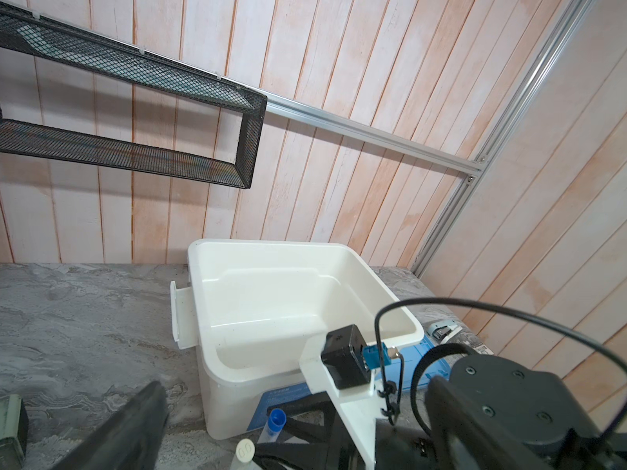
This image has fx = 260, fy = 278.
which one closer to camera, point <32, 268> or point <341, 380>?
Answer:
point <341, 380>
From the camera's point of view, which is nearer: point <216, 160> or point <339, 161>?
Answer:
point <216, 160>
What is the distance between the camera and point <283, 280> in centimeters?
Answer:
51.9 centimeters
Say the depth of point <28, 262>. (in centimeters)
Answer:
45.6 centimeters
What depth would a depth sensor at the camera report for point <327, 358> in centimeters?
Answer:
18.8 centimeters
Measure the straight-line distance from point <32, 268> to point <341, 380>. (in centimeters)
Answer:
60.4 centimeters
